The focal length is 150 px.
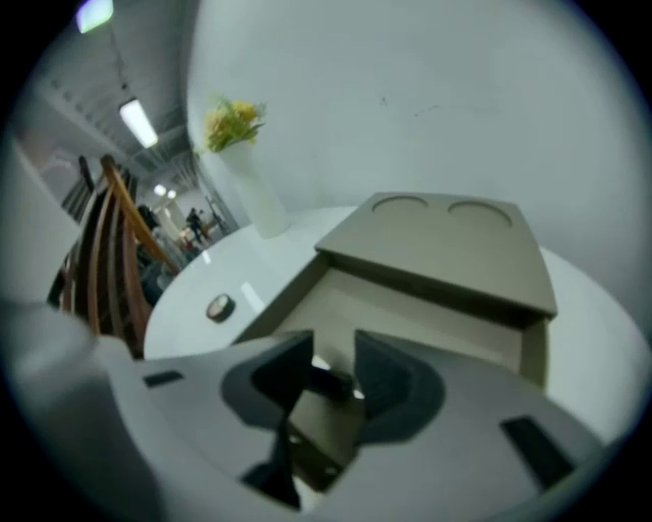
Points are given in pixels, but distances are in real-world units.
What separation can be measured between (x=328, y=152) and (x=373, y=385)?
445mm

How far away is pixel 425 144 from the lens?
19.7 cm

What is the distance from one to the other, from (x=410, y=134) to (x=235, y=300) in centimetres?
40.9

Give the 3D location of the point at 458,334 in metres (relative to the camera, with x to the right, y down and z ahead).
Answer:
(0.108, 0.067, 0.097)

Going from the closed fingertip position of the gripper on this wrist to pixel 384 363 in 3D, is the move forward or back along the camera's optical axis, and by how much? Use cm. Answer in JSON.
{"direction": "back", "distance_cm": 3.4}

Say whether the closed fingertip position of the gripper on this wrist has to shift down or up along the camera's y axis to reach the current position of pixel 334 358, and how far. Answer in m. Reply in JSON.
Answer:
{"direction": "down", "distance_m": 0.036}

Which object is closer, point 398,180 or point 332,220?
point 398,180

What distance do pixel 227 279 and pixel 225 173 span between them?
133.4 centimetres

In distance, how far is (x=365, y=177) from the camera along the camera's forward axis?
32.9cm

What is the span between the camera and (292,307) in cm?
17.2

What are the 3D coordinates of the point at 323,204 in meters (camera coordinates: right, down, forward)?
(-0.020, -0.173, 0.501)

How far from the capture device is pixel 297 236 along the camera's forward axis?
1.125 ft

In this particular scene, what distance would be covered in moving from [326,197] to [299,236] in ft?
0.653

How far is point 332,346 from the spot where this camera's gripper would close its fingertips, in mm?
38

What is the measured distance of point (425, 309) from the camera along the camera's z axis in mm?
126

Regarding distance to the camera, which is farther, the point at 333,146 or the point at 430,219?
the point at 333,146

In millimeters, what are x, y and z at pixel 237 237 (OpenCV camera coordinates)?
(-324, -65, 492)

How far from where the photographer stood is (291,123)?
358mm

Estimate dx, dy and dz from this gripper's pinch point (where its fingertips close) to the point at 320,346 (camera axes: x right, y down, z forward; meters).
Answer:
(-0.001, 0.032, 0.024)

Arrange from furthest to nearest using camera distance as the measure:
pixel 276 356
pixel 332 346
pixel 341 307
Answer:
pixel 341 307 → pixel 332 346 → pixel 276 356

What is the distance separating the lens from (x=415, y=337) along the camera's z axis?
4.35 inches

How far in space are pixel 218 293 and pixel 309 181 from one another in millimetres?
416

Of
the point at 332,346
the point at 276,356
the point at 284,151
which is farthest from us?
the point at 284,151

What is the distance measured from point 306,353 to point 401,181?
1.064ft

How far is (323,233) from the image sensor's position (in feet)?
1.026

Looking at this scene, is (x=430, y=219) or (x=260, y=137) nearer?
(x=430, y=219)

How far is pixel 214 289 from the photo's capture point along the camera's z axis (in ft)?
0.895
